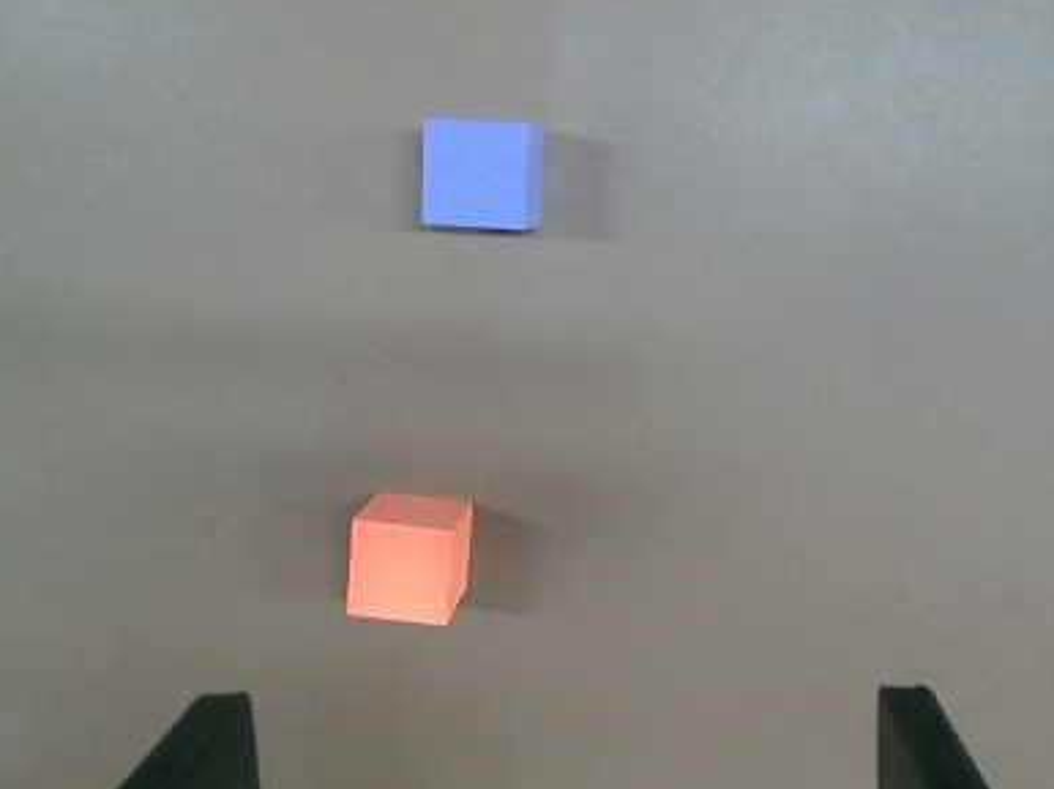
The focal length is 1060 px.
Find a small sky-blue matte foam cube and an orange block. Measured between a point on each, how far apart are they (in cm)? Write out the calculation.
Small sky-blue matte foam cube: pixel (481, 162), depth ≈ 59.7 cm
Orange block: pixel (408, 539), depth ≈ 63.3 cm
Gap in the image plane ≈ 22.6 cm
Depth gap = 63.3 - 59.7 = 3.6 cm
Total distance = √(gap in the image plane² + depth gap²) = √(22.6² + 3.6²) = 22.9 cm
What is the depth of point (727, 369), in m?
0.663
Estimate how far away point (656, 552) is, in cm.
68.3
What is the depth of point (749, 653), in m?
0.687
